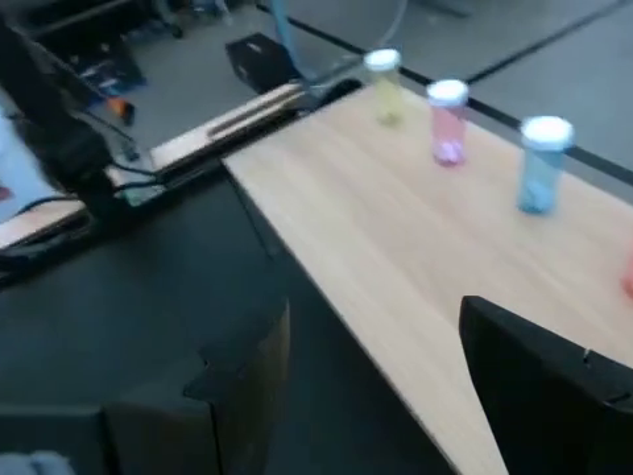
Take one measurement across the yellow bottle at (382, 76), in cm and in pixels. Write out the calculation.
Physical size: about 6.6 cm
Edges: (382, 49), (384, 123)
Size in the image = sqrt((384 - 382)^2 + (123 - 49)^2) = 74 px
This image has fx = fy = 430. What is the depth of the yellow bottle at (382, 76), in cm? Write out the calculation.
Distance from the camera = focal length * physical size / size in the image = 430 * 6.6 / 74 = 38.4 cm
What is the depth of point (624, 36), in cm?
234.8
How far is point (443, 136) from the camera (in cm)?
32.6
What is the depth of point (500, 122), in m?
2.070
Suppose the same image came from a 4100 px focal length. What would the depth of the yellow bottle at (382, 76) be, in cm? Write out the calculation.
Distance from the camera = focal length * physical size / size in the image = 4100 * 6.6 / 74 = 365.7 cm
